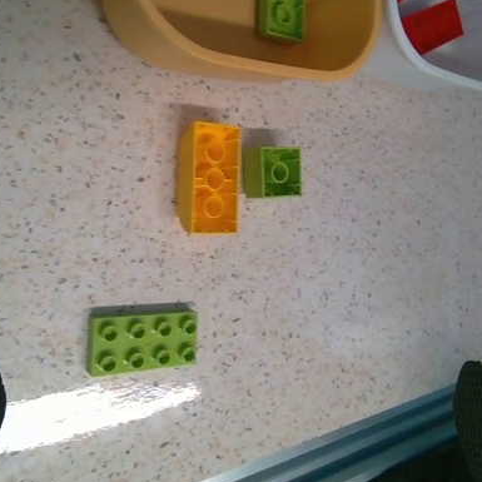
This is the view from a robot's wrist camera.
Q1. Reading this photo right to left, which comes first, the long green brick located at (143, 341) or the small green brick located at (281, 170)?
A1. The small green brick

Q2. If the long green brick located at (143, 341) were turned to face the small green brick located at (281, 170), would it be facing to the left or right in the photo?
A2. Right

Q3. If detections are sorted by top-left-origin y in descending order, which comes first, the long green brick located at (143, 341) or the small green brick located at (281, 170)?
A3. The long green brick

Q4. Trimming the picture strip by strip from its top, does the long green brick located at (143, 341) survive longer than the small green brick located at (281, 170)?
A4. Yes

